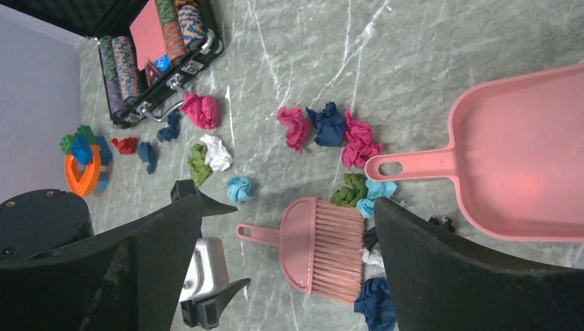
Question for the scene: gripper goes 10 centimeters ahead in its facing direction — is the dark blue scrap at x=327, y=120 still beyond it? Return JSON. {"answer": true}
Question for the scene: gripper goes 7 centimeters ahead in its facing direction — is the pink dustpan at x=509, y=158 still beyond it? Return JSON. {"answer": true}
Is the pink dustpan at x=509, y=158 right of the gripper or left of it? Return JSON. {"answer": "right"}
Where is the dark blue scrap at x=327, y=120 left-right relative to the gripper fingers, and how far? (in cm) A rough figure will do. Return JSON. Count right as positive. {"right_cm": 4}
